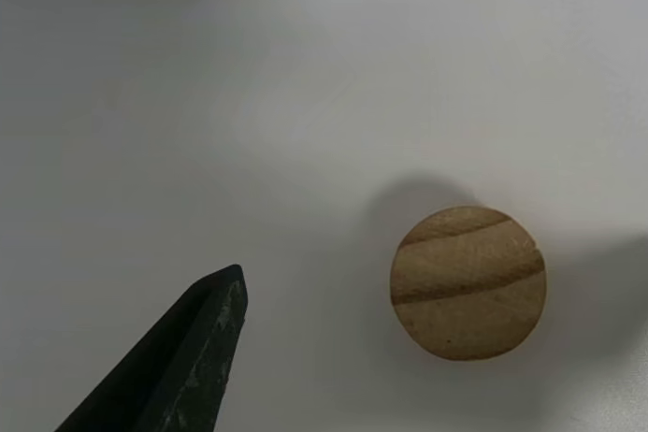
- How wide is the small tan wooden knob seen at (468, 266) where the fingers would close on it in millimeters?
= 32
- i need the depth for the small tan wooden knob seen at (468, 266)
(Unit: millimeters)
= 124
